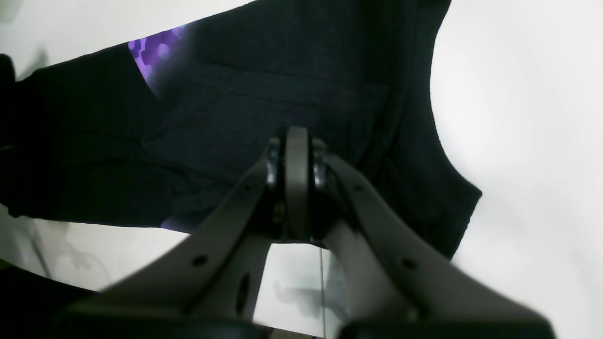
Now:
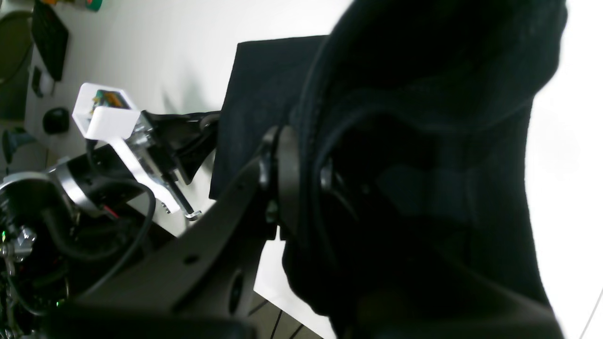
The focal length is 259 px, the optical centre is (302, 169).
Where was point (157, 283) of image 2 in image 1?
on the gripper
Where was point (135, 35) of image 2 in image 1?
out of view
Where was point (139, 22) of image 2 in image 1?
out of view
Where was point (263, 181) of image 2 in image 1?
on the gripper
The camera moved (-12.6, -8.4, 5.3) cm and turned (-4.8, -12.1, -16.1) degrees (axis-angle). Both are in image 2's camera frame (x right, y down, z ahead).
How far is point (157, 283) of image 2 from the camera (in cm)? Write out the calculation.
Same point in image 1: it moves with the camera, so can't triangulate
Estimated depth ≈ 5.0 cm
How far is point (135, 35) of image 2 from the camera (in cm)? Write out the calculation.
Same point in image 1: out of view, so can't triangulate
Estimated depth ≈ 44.8 cm
